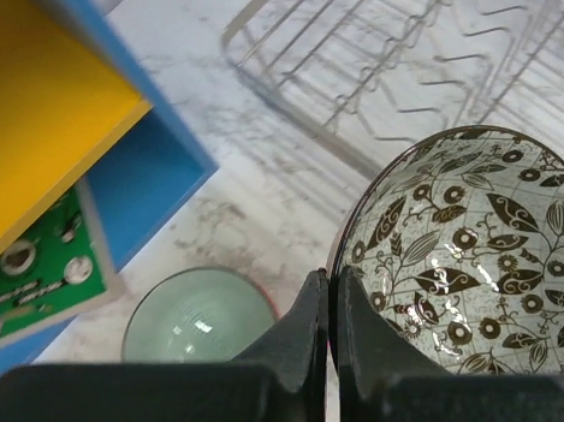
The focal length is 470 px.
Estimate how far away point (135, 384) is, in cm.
3.4
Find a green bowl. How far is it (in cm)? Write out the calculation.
Position in the image: (203, 314)
Edge pixels: (132, 314), (275, 314)
Size in pixels = 275 - 132 = 143 px
True size ≈ 10.4 cm
Distance = focal length × true size / size in pixels = 470 × 10.4 / 143 = 34.2 cm
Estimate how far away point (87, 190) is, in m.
0.430
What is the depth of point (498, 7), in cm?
48.6
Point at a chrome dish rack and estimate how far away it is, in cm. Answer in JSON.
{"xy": [393, 37], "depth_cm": 48.2}
